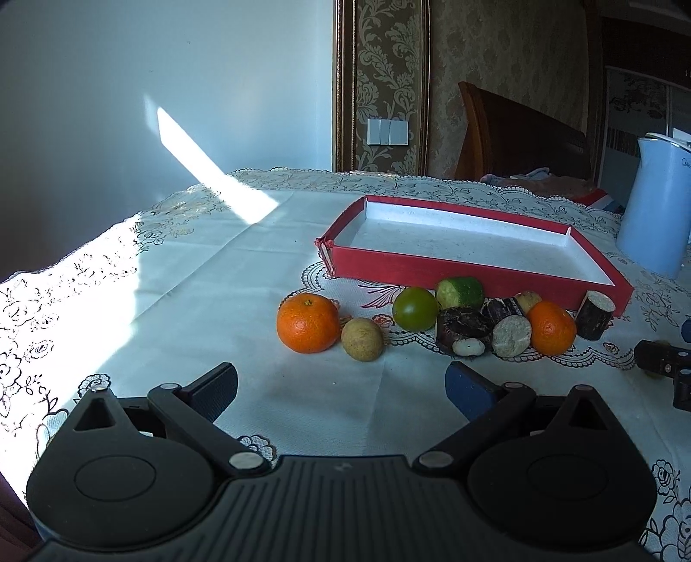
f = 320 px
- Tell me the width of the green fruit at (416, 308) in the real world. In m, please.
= 0.033
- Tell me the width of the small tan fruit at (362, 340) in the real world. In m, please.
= 0.027
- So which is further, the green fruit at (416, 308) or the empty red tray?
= empty red tray
